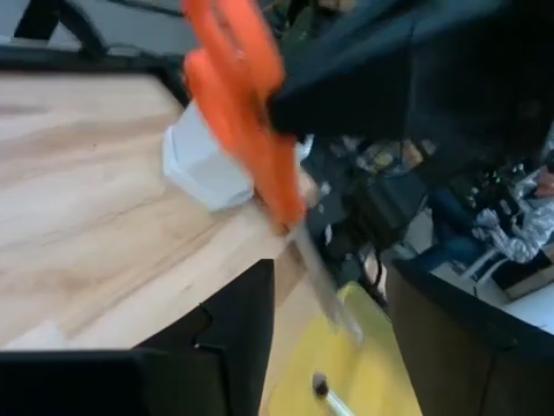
(1) For this image, determine the depth of the blade seen at (328, 294). Use centimetres.
Solution: 51.7 centimetres
(2) How far back from the lens is the spot at (40, 54) in centimetres?
Solution: 40.9 centimetres
(3) am i right that the spot at (179, 297) is further from camera than the spot at (187, 227)
Solution: no
(4) Using depth, how far is the blade seen at (328, 294) from the spot at (32, 215) in centimetres?
Solution: 35.6 centimetres
(5) Looking from the camera, how much further away is the spot at (204, 267) than the spot at (32, 215) in centimetres?
Solution: 9.0 centimetres
